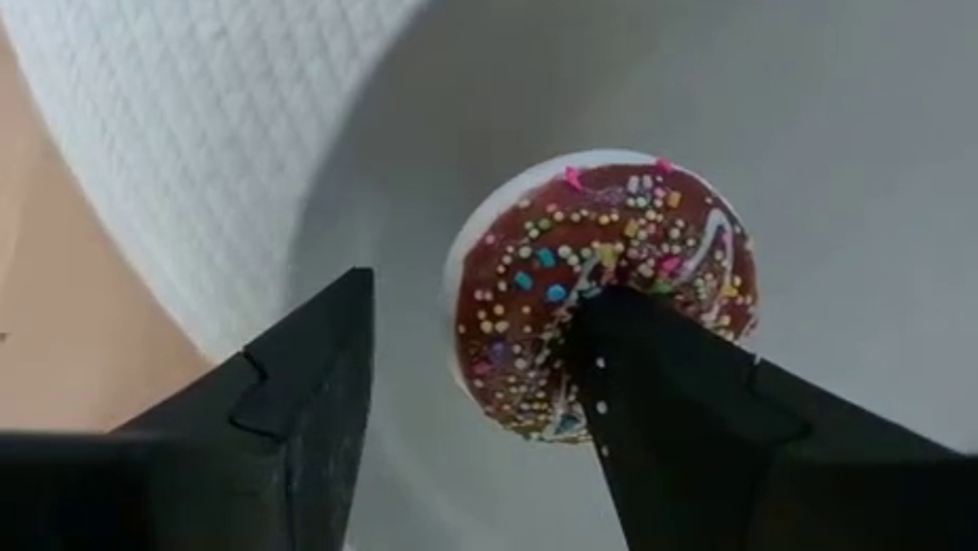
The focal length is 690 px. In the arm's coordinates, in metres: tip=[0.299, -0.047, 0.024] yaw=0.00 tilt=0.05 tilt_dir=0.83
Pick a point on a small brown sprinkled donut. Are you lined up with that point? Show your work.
Small brown sprinkled donut: at (526, 282)
Going straight down, the gripper lands at: (458, 298)
Error right in the picture ≈ 0.007 m
Error up in the picture ≈ 0.009 m
Picture right, in the arm's axes = (cos(yaw), sin(yaw)) = (cos(0.00), sin(0.00)) = (1.000, 0.000)
Picture up, in the arm's axes = (-sin(yaw), cos(yaw)) = (0.000, 1.000)
Move = error right · picture right + error up · picture up = 0.007 · (1.000, 0.000) + 0.009 · (0.000, 1.000) = (0.007, 0.009) m
Target = tip + move = (0.299, -0.047) + (0.007, 0.009) = (0.306, -0.038) m
Length of the move = √(0.007² + 0.009²) = 0.011 m
Lined up (within 0.02 m)? 0.011 < 0.02, so yes
